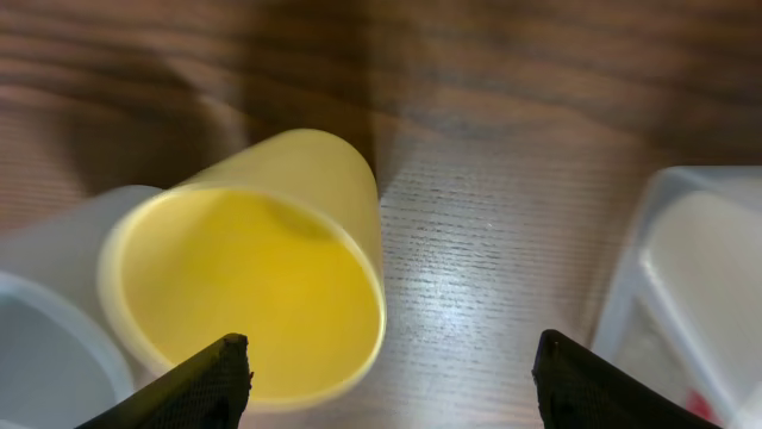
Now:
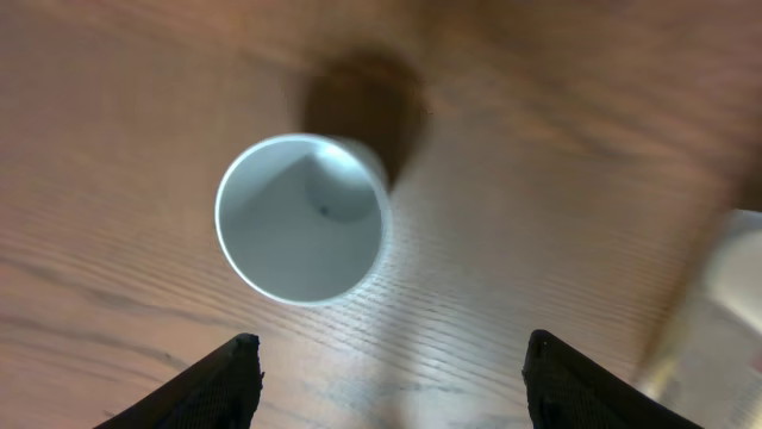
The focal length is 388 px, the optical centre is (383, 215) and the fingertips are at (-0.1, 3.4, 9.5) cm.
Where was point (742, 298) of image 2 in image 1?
[673, 287]
